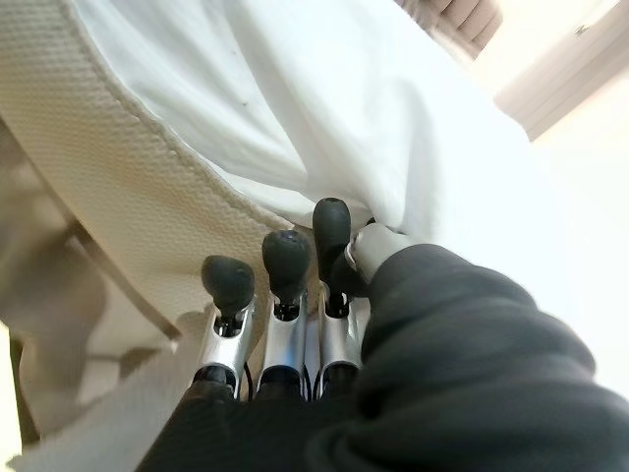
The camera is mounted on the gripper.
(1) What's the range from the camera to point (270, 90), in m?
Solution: Around 0.123 metres.
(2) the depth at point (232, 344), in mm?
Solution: The depth is 102 millimetres.
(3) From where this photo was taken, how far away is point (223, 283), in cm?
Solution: Point (223, 283) sits about 9.4 centimetres away.
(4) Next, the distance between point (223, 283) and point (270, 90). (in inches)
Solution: ~3.2 inches
